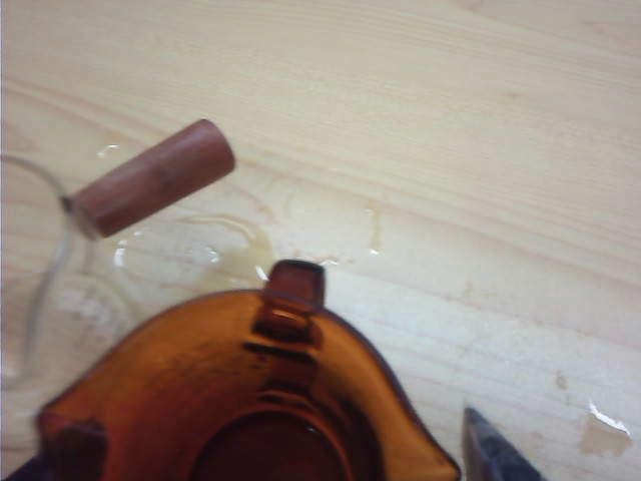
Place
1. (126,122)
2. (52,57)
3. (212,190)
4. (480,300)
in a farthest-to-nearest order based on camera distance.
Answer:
(52,57) → (126,122) → (212,190) → (480,300)

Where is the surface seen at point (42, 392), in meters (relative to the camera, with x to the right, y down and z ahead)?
(-0.084, 0.046, 0.136)

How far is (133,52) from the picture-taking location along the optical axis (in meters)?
0.235

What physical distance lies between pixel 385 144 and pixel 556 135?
79 mm

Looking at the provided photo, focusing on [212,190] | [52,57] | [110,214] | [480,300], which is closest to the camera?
[110,214]

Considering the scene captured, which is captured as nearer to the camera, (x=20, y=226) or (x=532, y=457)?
(x=532, y=457)

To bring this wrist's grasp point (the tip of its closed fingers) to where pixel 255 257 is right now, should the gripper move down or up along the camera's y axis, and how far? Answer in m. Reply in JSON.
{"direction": "up", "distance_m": 0.031}

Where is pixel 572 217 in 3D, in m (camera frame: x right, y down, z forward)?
(0.097, -0.008, 0.180)

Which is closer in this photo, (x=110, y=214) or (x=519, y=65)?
(x=110, y=214)

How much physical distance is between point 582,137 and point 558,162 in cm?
2.2

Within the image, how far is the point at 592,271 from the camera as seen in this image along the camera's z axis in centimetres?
16.6

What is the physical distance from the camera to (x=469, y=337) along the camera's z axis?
0.150 meters

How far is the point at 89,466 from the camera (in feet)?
0.247

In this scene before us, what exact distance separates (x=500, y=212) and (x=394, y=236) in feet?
0.147

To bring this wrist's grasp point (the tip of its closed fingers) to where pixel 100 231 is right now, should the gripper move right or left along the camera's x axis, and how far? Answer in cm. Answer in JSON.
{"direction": "left", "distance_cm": 5.3}

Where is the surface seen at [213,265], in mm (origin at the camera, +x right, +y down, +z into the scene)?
(-40, 9, 163)

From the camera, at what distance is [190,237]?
170mm

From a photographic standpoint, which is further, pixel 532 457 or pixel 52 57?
pixel 52 57

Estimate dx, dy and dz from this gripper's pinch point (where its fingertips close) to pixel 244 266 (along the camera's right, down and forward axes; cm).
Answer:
(-2.0, -2.7, 6.8)

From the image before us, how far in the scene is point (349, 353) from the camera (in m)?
0.088

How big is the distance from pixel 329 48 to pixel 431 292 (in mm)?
149

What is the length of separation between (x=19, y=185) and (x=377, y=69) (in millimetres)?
169

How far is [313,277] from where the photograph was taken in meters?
0.103

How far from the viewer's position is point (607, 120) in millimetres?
215

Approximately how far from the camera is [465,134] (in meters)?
0.206

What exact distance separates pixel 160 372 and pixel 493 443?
0.063 m

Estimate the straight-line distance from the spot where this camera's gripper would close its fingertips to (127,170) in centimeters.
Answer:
7.9
